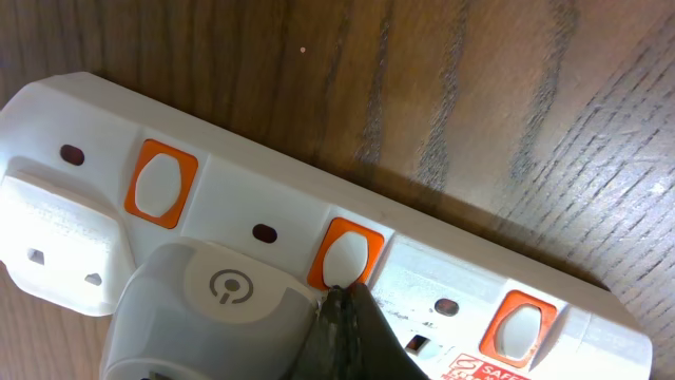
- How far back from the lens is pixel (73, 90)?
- Approximately 90mm
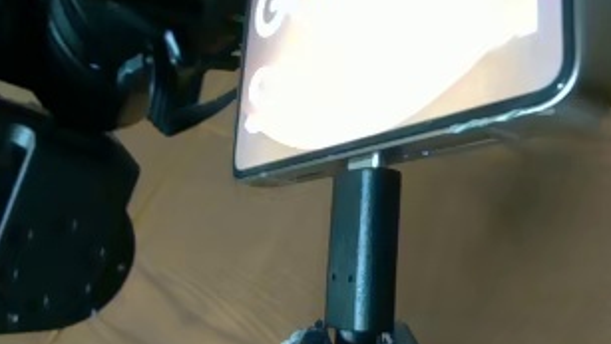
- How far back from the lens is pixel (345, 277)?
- Approximately 88mm
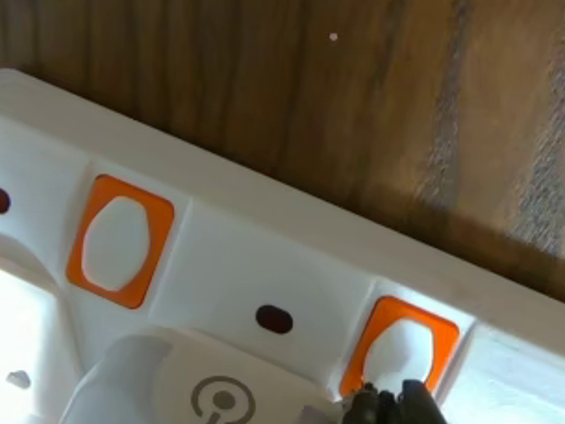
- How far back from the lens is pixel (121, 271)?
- Approximately 112mm
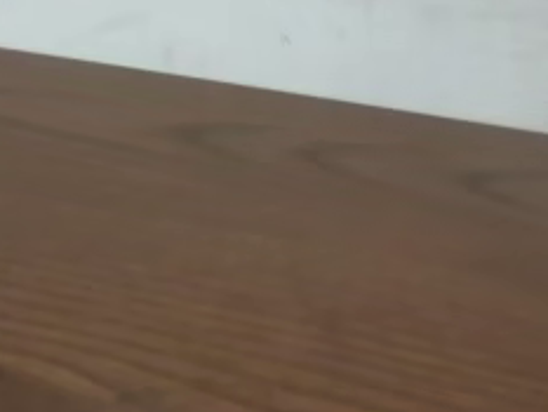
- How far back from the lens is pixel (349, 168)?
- Approximately 519mm
